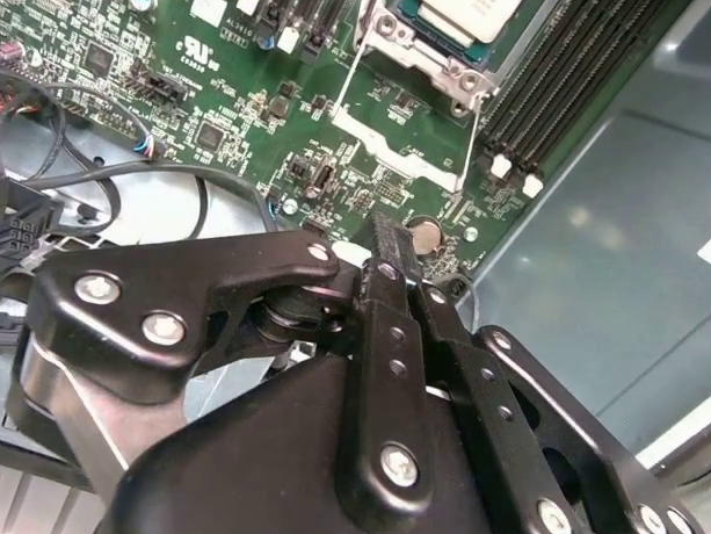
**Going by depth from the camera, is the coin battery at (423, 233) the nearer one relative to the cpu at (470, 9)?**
no

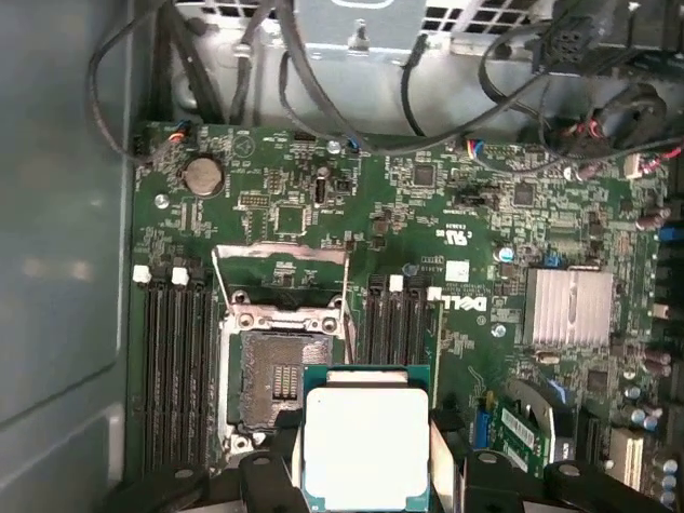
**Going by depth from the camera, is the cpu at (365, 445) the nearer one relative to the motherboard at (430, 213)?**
yes

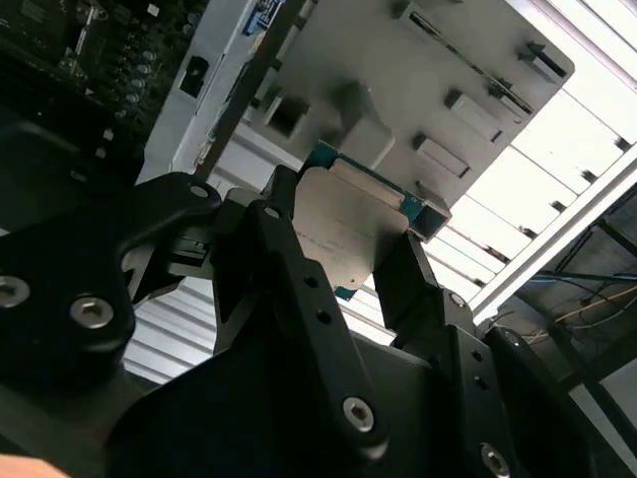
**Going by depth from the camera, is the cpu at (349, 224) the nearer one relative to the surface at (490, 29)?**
yes

